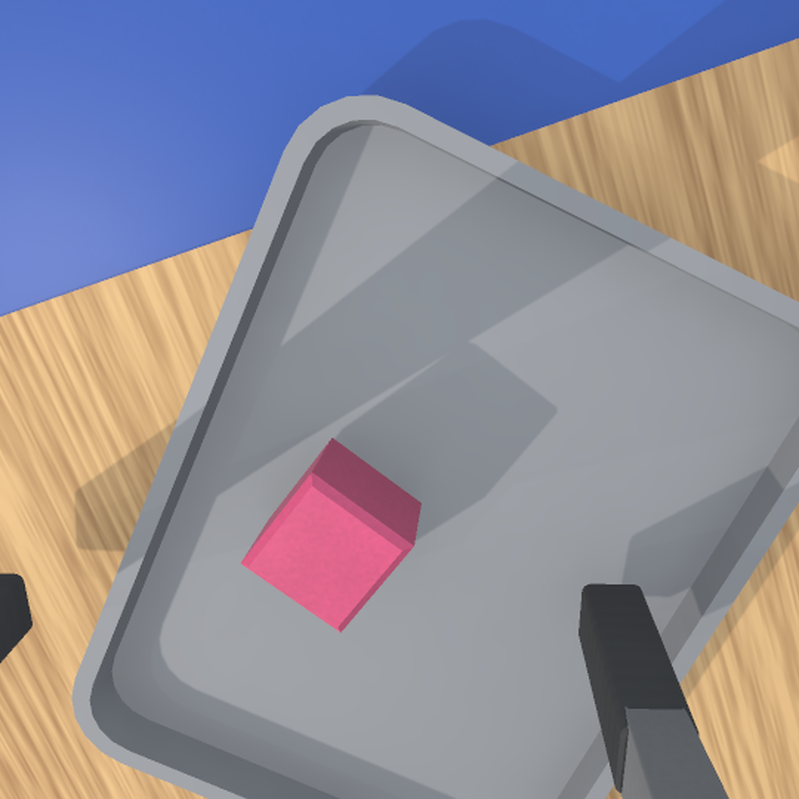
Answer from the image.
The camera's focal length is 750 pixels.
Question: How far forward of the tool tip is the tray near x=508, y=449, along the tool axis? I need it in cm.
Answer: 0.8 centimeters

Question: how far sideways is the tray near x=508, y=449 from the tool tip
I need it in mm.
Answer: 33 millimeters to the right

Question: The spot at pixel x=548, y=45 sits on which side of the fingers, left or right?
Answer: right

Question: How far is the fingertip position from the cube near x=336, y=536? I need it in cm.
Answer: 2.2 centimeters

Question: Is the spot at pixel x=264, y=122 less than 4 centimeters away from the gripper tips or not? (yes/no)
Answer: no

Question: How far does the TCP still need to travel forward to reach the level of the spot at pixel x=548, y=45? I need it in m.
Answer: 0.016 meters

